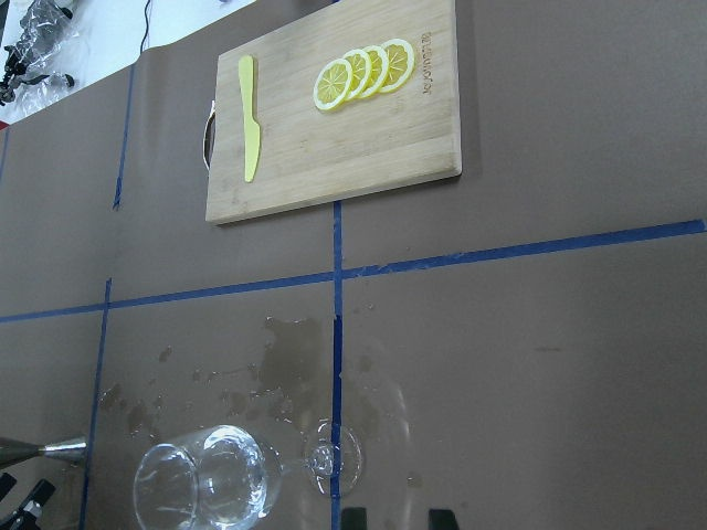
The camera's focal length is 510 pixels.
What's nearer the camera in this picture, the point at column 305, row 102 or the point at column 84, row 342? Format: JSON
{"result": "point at column 305, row 102"}
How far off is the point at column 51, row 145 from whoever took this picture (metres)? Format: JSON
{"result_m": 0.925}
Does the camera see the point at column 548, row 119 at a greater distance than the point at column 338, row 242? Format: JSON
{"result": false}
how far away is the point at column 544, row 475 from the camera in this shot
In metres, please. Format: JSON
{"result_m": 0.399}
